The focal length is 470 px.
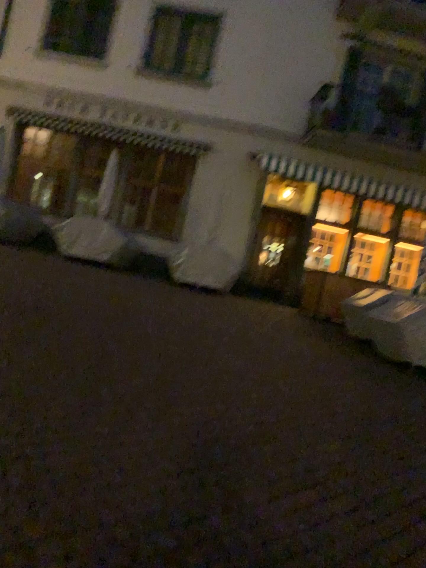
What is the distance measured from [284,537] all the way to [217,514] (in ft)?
1.02

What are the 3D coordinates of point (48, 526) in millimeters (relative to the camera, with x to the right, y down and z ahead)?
(-632, 959, 1827)

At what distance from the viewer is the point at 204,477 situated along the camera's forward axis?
95.6 inches

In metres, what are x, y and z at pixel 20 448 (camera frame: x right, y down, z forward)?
(-0.92, 0.82, 2.26)

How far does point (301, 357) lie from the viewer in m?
4.91

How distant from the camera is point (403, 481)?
2811 mm

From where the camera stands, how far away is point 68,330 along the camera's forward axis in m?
3.90

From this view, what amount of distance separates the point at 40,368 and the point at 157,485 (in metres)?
1.33

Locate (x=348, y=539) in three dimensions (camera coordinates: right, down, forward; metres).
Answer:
(0.63, 1.22, 2.20)

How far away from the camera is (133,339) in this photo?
13.7 ft

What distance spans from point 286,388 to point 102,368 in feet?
5.03

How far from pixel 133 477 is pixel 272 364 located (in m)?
2.43

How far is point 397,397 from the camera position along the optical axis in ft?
14.2

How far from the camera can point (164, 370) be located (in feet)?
12.5

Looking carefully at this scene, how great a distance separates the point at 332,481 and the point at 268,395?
1083 millimetres

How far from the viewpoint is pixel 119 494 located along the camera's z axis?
2.14 metres

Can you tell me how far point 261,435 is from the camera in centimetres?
313
